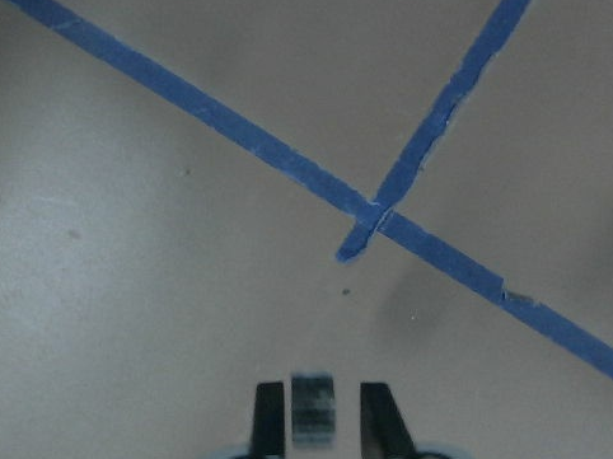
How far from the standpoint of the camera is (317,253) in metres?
0.230

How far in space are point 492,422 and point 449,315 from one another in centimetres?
4.6

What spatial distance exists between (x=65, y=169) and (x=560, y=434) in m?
0.220

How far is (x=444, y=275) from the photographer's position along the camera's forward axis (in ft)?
0.759

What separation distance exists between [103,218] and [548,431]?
19.3cm

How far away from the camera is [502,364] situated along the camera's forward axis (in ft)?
0.771

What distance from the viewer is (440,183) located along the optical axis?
0.745ft

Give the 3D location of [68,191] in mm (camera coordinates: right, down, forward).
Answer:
(-94, -15, 228)

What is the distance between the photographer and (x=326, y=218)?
229 mm

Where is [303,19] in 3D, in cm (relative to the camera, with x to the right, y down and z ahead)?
(-0.1, -7.9, 22.0)

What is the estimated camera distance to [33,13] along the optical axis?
22.0cm

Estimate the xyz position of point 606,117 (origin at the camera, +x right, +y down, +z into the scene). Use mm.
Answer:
(111, -42, 224)

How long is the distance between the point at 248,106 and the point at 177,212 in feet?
0.164

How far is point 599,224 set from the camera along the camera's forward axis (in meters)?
0.228

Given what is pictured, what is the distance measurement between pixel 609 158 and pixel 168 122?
167 millimetres

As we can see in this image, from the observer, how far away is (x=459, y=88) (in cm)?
22.3

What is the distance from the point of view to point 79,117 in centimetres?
22.5

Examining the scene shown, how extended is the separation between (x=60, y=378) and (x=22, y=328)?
2.5 centimetres
